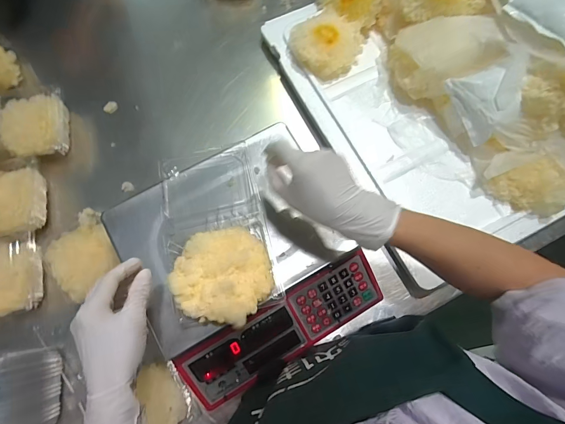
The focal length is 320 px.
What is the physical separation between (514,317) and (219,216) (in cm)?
34.4

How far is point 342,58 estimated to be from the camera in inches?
23.06

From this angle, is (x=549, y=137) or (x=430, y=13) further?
(x=430, y=13)

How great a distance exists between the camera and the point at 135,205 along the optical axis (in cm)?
43.5

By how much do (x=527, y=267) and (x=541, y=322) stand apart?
7.8 cm

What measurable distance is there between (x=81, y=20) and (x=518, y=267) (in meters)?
0.934

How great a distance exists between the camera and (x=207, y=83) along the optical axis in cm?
63.0

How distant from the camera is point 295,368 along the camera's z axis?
0.349 meters

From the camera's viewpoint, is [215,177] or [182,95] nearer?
[215,177]

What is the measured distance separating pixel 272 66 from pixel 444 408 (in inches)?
24.05

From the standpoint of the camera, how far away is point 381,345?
275mm

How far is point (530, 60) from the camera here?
479 millimetres

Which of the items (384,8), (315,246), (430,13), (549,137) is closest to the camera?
(315,246)

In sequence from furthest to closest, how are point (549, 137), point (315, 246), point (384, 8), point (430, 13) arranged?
1. point (384, 8)
2. point (430, 13)
3. point (549, 137)
4. point (315, 246)

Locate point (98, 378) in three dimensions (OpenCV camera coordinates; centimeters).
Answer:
(-16.4, 14.8, 27.7)

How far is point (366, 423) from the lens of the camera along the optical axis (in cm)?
22.6

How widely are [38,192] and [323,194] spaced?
1.586 feet

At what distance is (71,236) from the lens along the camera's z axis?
0.486 m

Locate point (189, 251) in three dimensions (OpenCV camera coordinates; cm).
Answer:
(-11.2, 4.8, 38.1)

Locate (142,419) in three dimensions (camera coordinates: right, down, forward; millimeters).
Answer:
(-133, 198, 296)

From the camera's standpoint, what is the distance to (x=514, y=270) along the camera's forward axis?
1.056ft

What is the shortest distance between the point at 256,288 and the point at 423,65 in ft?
1.468

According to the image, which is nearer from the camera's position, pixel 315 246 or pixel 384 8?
pixel 315 246
